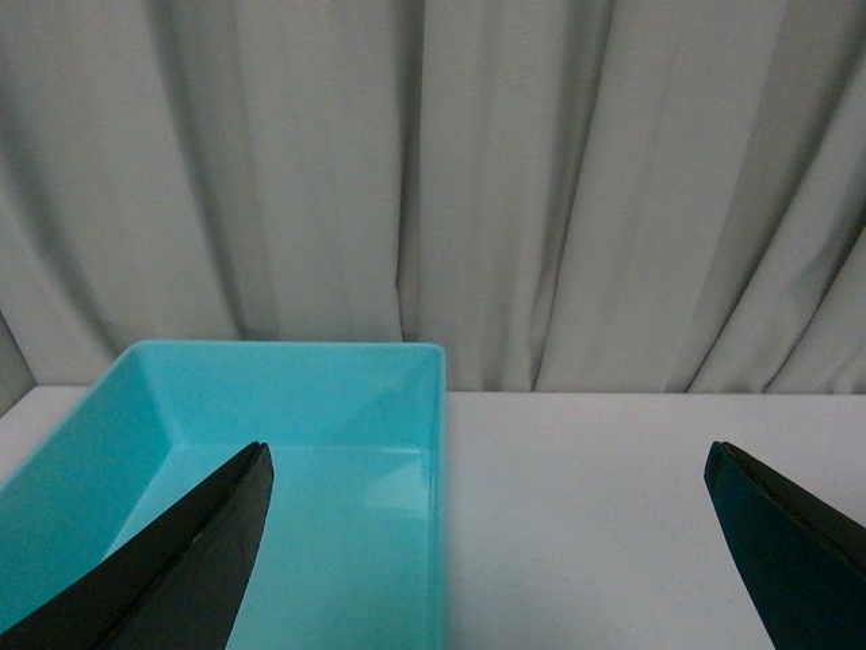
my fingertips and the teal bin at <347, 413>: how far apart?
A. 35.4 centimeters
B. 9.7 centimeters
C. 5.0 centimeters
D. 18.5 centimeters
A. 35.4 centimeters
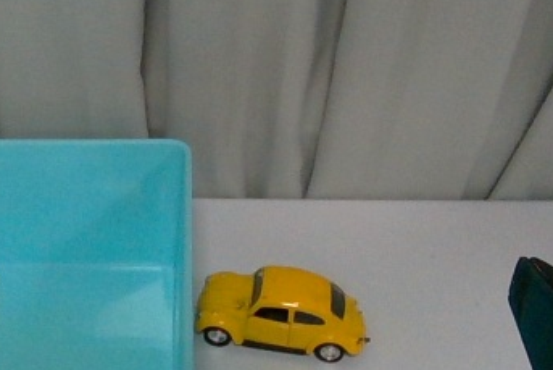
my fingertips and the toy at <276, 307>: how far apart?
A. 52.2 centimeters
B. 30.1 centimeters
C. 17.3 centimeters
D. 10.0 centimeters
B. 30.1 centimeters
